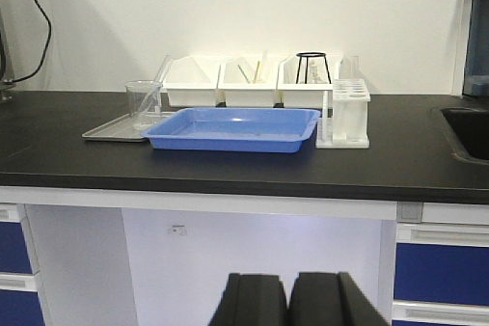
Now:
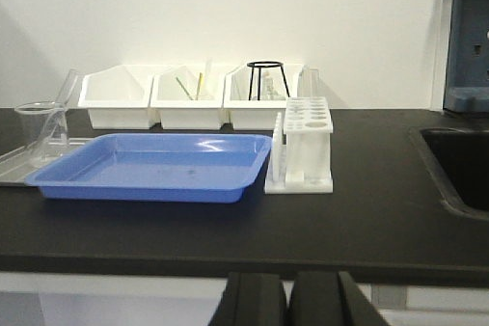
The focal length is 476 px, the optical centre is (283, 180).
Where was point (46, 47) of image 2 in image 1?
[128, 40]
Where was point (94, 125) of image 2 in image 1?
[171, 104]
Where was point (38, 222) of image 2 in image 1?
[154, 161]
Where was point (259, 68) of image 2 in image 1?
[306, 58]
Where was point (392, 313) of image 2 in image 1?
[410, 225]
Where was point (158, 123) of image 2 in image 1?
[222, 103]
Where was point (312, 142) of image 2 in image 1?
[354, 110]
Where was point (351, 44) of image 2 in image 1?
[384, 39]
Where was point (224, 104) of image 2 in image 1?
[277, 86]
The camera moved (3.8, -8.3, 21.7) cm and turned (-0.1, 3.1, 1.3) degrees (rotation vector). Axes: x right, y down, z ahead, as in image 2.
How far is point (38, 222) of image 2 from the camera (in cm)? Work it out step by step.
Match in image 1: (154, 161)
Lens distortion: small
Corrected for the turn = (154, 161) rotated by (0.1, -3.1, -1.3) degrees = (125, 163)
Parallax in x = 125 - 38 = 87 px
Pixels from centre = 125 - 283 = -158 px
Depth = (focal length × move right - pixels from centre × move ahead) / parallax = (476 × 3.8 - (-158) × 21.7) / 87 = (1808.8 - (-3428.6)) / 87 = 5237.4 / 87 = 60.2 cm
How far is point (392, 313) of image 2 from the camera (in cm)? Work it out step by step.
Match in image 1: (410, 225)
Lens distortion: small
Corrected for the turn = (410, 225) rotated by (0.1, -3.1, -1.3) degrees = (384, 221)
Parallax in y = 221 - 313 = -92 px
Pixels from centre = 221 - 180 = 41 px
Depth = (focal length × move down - pixels from centre × move ahead) / parallax = (476 × (-8.3) - 41 × 21.7) / (-92) = (-3950.8 - 889.7) / (-92) = -4840.5 / (-92) = 52.6 cm
